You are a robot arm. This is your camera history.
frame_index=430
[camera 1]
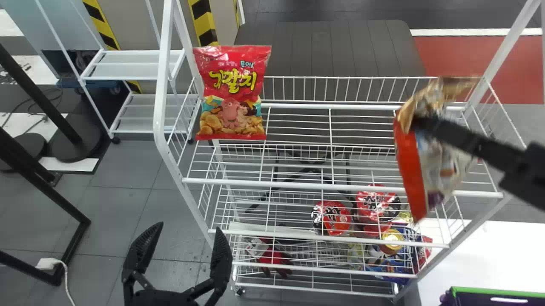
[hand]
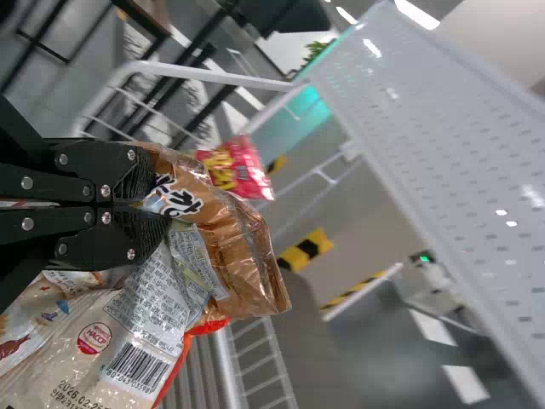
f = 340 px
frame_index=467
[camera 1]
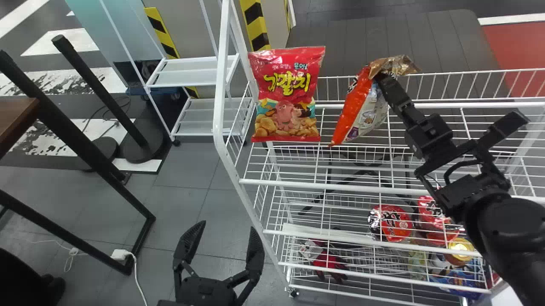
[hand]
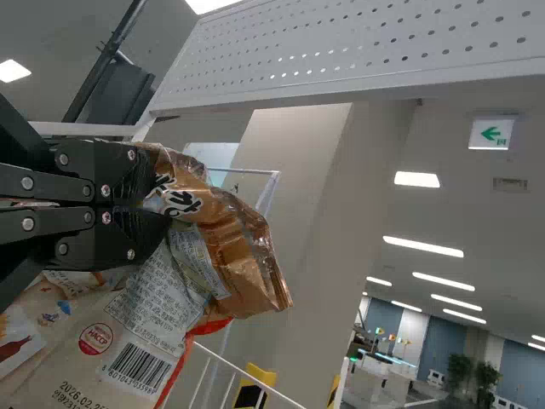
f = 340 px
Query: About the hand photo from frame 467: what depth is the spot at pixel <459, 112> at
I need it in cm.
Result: The range from the camera to the spot at pixel <459, 112> is 227.3 cm.
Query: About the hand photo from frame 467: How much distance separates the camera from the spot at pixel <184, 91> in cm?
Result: From where the picture was taken, the spot at pixel <184, 91> is about 46.8 cm away.
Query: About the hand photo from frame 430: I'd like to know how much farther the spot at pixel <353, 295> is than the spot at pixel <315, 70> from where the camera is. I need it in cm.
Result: The depth of the spot at pixel <353, 295> exceeds that of the spot at pixel <315, 70> by 174.0 cm.
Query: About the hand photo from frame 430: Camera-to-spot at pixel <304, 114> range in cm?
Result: Measured from the camera, the spot at pixel <304, 114> is 212.1 cm away.
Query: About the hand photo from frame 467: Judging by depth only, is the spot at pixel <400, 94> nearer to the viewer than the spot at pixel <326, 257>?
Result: Yes
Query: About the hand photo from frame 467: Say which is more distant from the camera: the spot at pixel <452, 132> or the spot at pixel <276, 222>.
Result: Between the spot at pixel <276, 222> and the spot at pixel <452, 132>, the one that lies farther from the camera is the spot at pixel <452, 132>.
